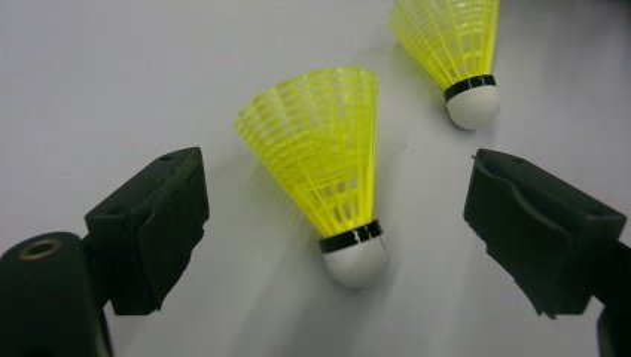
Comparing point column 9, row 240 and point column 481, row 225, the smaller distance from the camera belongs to point column 481, row 225.
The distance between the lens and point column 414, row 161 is 6.9 inches.
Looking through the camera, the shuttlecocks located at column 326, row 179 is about 5.1 inches away.
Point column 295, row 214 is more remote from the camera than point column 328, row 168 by 1.0 inches.
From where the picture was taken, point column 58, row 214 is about 5.7 inches away.
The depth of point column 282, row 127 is 5.0 inches.
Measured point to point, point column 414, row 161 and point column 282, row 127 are 3.3 inches apart.
